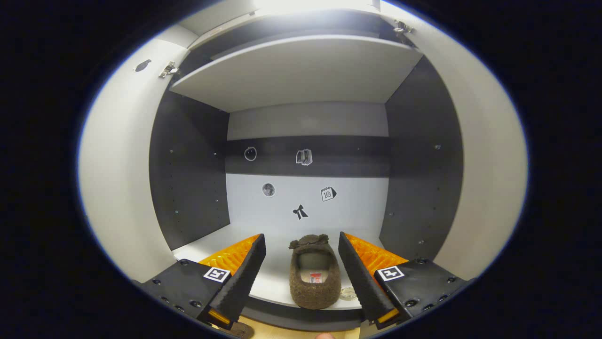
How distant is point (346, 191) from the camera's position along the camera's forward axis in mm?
372

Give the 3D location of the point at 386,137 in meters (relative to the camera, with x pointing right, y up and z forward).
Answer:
(0.220, 0.105, 0.339)

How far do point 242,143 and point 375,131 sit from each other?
0.381 meters

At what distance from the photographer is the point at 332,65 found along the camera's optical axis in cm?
19.8

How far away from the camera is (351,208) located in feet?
1.219

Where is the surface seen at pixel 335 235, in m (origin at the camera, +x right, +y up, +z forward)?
(0.093, -0.201, 0.384)

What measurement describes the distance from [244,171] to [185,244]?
1.005 feet

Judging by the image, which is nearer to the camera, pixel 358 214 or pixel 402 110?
pixel 402 110

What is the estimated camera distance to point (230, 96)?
12.21 inches

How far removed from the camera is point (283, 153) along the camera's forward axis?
40.0cm

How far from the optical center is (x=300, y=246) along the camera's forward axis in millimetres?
237

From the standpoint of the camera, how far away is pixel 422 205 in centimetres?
17.2

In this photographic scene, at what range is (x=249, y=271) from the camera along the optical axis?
0.086m

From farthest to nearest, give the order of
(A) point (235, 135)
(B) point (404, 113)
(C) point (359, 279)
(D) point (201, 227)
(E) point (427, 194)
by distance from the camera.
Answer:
1. (A) point (235, 135)
2. (D) point (201, 227)
3. (B) point (404, 113)
4. (E) point (427, 194)
5. (C) point (359, 279)

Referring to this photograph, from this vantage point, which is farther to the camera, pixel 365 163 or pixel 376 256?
pixel 365 163

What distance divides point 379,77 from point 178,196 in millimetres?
533

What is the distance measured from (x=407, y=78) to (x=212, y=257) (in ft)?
1.283

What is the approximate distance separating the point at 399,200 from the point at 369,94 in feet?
0.959

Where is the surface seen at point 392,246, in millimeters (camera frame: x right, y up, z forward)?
(203, -187, 257)

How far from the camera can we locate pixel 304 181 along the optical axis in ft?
1.290

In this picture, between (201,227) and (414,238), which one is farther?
(201,227)

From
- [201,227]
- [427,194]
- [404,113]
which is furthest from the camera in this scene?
[201,227]

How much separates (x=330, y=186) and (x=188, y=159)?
14.78 inches
